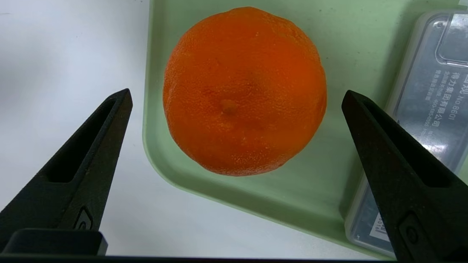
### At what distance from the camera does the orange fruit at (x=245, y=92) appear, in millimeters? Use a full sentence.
In camera coordinates, the orange fruit at (x=245, y=92) has a depth of 94 mm.

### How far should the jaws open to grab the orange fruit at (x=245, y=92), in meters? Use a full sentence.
From the image, the width of the orange fruit at (x=245, y=92) is estimated at 0.064 m.

